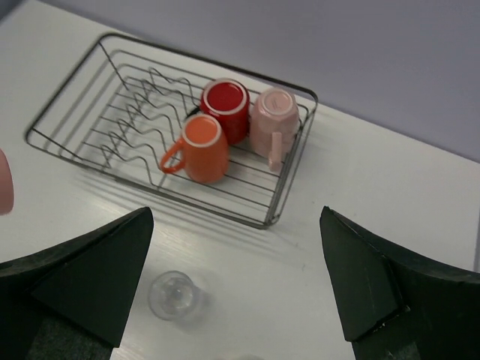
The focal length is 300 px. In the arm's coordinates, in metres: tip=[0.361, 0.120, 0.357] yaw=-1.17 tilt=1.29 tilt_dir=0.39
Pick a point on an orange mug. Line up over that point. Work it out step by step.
Orange mug: pixel (202, 144)
Where the gripper would land: (235, 278)
Error right in the image ≈ -0.051 m
Error up in the image ≈ 0.172 m
Image right, in the arm's axes = (cos(yaw), sin(yaw)) = (cos(-1.17), sin(-1.17)) = (0.390, -0.921)
Image up, in the arm's axes = (-sin(yaw), cos(yaw)) = (0.921, 0.390)
Move = error right × image right + error up × image up = -0.051 × (0.390, -0.921) + 0.172 × (0.921, 0.390) = (0.139, 0.114) m
Goal = tip + move = (0.361, 0.120) + (0.139, 0.114) = (0.500, 0.234) m
Length of the move = √(0.139² + 0.114²) = 0.180 m
Lined up before the move (within 0.02 m)? 0.180 ≥ 0.02, so no
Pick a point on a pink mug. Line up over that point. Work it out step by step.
Pink mug: pixel (5, 175)
Where the gripper would land: (235, 278)
Error right in the image ≈ -0.194 m
Error up in the image ≈ 0.055 m
Image right, in the arm's axes = (cos(yaw), sin(yaw)) = (cos(-1.17), sin(-1.17)) = (0.390, -0.921)
Image up, in the arm's axes = (-sin(yaw), cos(yaw)) = (0.921, 0.390)
Move = error right × image right + error up × image up = -0.194 × (0.390, -0.921) + 0.055 × (0.921, 0.390) = (-0.025, 0.200) m
Goal = tip + move = (0.361, 0.120) + (-0.025, 0.200) = (0.336, 0.320) m
Length of the move = √((-0.025)² + 0.200²) = 0.202 m
Lined up before the move (within 0.02 m)? 0.202 ≥ 0.02, so no
